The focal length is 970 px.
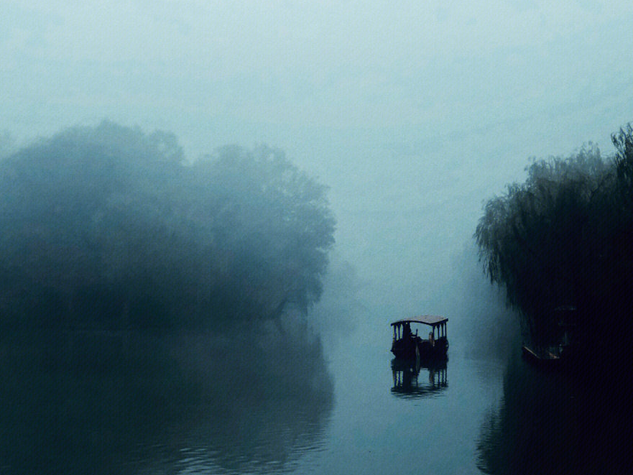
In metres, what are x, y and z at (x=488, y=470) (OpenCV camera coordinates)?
(3.21, 4.35, 18.35)

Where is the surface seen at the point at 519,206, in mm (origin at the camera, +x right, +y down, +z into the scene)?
(7173, -1093, 34467)

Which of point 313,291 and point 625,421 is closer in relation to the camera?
point 625,421

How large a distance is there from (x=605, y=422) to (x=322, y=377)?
14.3 meters

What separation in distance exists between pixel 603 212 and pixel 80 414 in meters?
14.4

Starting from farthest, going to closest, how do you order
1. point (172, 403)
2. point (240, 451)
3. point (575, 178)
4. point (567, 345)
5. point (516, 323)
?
point (516, 323) → point (575, 178) → point (567, 345) → point (172, 403) → point (240, 451)

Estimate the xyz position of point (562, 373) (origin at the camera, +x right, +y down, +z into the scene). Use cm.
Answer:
(841, 465, 3358)

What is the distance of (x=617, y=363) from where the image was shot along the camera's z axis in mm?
25436

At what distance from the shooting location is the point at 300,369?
38.7 m

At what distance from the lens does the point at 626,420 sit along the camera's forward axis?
23.3 m

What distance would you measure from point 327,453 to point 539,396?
10.3m

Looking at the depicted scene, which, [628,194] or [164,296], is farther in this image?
[164,296]

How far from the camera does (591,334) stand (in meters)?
27.7

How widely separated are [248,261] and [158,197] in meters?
8.13

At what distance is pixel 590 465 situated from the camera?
60.4 ft

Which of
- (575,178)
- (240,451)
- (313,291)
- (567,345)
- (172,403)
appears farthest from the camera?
(313,291)

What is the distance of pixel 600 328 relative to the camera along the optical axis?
26.1m

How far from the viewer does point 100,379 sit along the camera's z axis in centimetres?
3363

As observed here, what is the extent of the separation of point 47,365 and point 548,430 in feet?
74.8

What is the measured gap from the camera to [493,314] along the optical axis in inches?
2839

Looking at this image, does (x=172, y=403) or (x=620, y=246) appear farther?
(x=172, y=403)

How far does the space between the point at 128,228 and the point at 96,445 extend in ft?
143

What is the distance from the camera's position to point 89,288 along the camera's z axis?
63361 millimetres
